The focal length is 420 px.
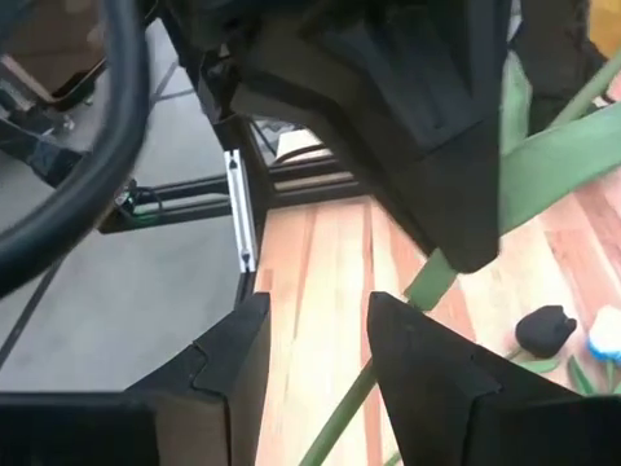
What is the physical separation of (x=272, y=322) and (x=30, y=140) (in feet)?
1.255

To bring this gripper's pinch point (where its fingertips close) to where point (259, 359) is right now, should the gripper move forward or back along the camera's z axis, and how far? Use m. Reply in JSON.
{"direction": "back", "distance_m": 0.029}

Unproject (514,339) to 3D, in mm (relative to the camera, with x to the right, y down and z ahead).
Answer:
(182, 96, 389)

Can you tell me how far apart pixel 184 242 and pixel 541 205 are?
196.7 cm

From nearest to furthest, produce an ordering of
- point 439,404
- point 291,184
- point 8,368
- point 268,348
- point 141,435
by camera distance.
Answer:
1. point 141,435
2. point 439,404
3. point 268,348
4. point 291,184
5. point 8,368

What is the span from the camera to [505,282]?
0.429 meters

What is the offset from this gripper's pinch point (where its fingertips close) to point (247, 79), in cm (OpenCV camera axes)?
(-2.0, -6.0, 0.2)

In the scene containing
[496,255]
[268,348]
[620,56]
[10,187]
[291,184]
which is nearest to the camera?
[268,348]

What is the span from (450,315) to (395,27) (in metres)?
0.368

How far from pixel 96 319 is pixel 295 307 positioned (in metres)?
1.619

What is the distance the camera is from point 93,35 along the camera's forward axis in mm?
97

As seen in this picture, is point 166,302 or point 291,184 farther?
point 166,302

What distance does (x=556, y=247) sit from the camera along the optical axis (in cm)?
44.2

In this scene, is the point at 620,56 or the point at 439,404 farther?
the point at 620,56

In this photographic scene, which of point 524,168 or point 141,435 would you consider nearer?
point 141,435

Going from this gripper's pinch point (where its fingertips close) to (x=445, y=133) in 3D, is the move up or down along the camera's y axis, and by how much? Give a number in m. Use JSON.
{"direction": "up", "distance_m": 0.042}

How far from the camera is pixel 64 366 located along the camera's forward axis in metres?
1.634

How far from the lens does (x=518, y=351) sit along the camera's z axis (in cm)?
37.7

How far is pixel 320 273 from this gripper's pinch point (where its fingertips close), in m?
0.386

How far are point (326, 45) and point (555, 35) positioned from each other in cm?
40.5

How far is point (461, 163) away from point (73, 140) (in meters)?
3.442

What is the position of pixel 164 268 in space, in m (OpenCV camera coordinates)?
(-0.667, 0.163, 1.880)

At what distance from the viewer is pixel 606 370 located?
35.2cm

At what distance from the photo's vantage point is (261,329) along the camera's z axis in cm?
8.4

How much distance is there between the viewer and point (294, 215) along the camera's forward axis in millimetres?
574

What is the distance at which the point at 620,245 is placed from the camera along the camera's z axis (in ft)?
1.404

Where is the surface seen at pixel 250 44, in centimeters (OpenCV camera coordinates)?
(-1.4, -4.3, 9.6)
